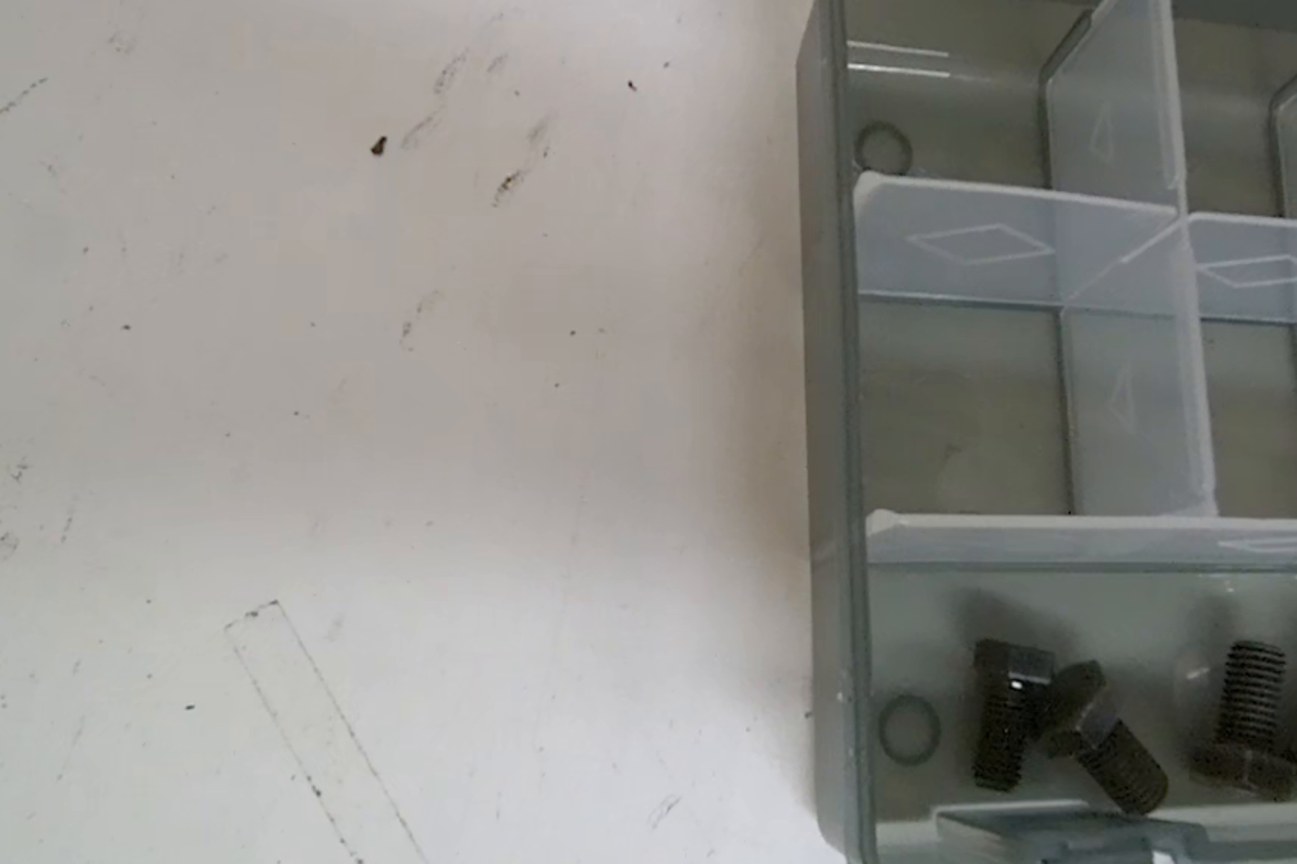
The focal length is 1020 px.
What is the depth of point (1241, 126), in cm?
29.7
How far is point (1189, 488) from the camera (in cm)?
21.3
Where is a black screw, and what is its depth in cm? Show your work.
Location: (1012, 668)
Endpoints: (1011, 789), (1014, 644)
Size in the image = √((1014 - 1011)² + (789 - 644)²) = 145 px
Physical size ≈ 3.3 cm
Distance = focal length · physical size / size in the image = 1020 · 3.3 / 145 = 23.2 cm
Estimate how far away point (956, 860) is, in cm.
19.8
